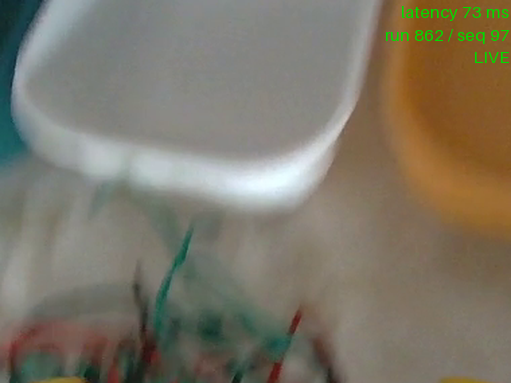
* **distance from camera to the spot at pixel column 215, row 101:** 31.2 centimetres
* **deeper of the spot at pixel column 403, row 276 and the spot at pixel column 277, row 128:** The spot at pixel column 277, row 128
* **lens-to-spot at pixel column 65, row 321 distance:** 26.6 centimetres
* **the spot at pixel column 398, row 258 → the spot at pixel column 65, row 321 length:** 17.0 centimetres
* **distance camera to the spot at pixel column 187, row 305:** 26.1 centimetres
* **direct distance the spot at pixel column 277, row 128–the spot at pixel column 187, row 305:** 10.8 centimetres
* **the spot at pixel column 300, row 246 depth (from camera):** 26.7 centimetres
